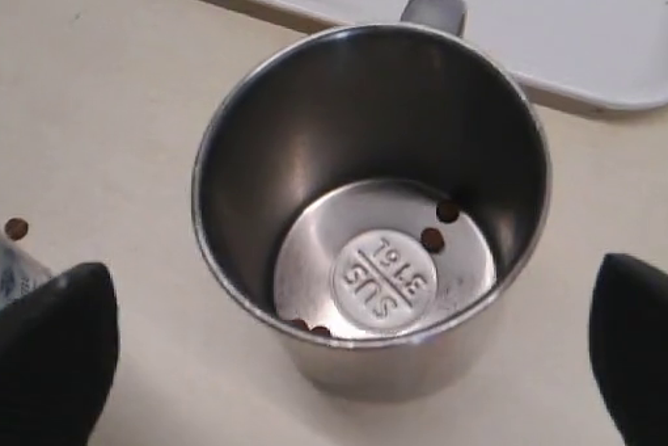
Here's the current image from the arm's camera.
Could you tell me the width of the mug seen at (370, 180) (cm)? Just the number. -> 8.5
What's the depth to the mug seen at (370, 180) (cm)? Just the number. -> 23.8
